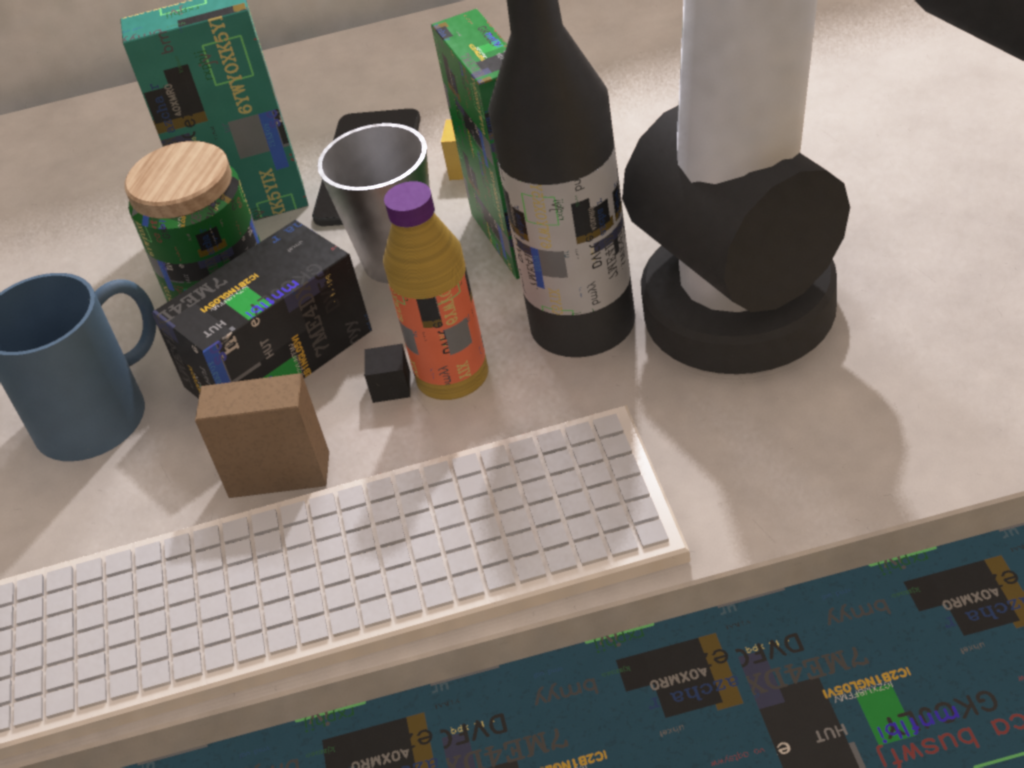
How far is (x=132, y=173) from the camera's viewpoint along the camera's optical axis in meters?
1.035

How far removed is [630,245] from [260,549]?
0.371m

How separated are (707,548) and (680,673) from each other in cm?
99.4

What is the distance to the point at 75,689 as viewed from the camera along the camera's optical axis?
2.770 ft

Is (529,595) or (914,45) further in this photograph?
(914,45)

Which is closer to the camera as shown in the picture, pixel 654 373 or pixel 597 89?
pixel 597 89

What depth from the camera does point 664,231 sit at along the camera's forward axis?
0.934m

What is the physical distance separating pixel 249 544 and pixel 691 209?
0.349 meters

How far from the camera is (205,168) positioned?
102.5cm

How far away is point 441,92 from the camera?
49.98 inches

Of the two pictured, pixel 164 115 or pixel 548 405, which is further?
pixel 164 115

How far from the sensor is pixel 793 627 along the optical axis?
1.842 m

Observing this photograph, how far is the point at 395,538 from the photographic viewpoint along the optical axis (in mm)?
886

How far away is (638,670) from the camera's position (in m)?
1.831

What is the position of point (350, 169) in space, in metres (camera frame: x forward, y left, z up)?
(1.080, 0.121, 0.161)

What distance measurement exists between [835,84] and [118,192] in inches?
24.14

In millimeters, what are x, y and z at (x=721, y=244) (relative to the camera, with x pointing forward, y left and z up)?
(884, -129, 86)

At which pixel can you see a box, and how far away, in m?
[266, 312], 0.974 m
